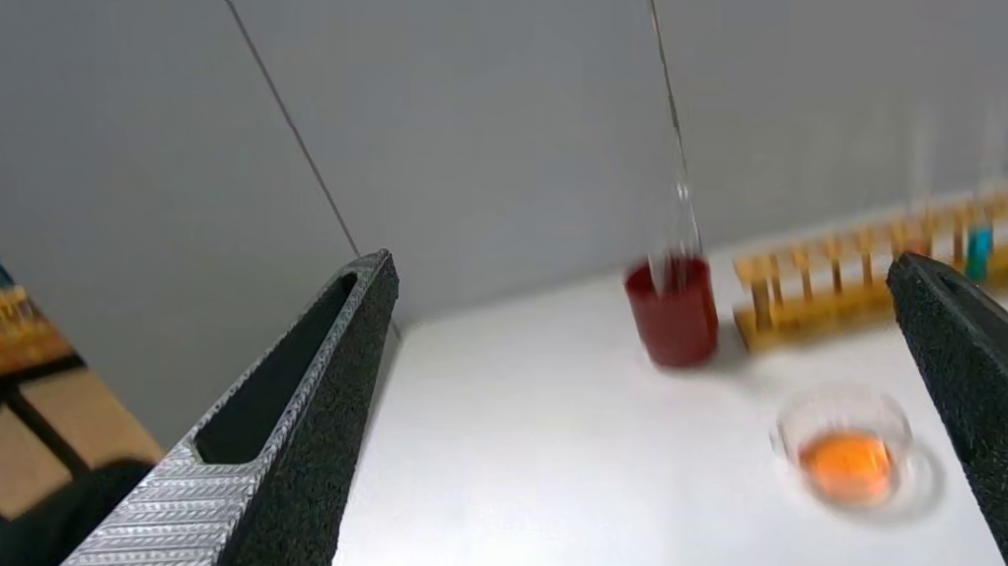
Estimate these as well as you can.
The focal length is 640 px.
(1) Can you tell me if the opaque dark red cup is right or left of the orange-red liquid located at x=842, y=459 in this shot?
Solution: Left.
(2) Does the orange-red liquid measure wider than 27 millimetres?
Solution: Yes.
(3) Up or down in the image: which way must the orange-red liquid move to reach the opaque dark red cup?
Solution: Up.
